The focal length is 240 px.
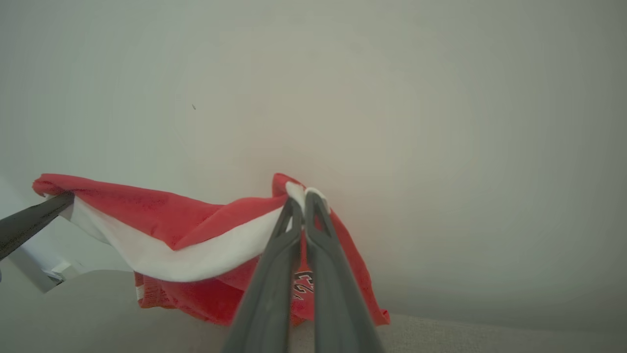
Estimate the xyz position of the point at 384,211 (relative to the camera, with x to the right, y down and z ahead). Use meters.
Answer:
(0.096, 0.024, 0.325)

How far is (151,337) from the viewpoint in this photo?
0.314 m

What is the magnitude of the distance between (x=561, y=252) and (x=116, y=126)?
0.703 metres

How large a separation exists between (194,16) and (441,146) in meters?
0.347

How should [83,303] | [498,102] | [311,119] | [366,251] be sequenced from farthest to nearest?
[83,303] → [366,251] → [311,119] → [498,102]

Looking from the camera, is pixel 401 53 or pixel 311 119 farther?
pixel 311 119

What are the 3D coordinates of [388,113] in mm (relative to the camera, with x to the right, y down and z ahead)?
(86, -91, 275)

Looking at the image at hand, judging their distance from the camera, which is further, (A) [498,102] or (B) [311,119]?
(B) [311,119]

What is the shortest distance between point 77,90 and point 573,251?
810mm

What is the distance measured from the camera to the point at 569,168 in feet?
0.771

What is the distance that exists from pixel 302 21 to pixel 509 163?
0.274 metres

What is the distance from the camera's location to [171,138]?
1.324 ft

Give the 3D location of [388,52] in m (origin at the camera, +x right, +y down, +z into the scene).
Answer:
(0.078, -0.148, 0.250)

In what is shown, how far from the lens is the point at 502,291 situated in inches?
12.31

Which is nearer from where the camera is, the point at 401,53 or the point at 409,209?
the point at 401,53

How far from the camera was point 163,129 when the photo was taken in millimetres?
401

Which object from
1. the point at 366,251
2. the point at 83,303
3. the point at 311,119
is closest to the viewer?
the point at 311,119

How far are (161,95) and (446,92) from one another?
15.76 inches

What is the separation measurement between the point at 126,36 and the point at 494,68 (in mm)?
487

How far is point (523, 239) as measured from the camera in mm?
278

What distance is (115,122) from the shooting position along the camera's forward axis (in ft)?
1.426

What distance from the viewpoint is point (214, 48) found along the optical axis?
0.314m

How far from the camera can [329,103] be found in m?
0.293
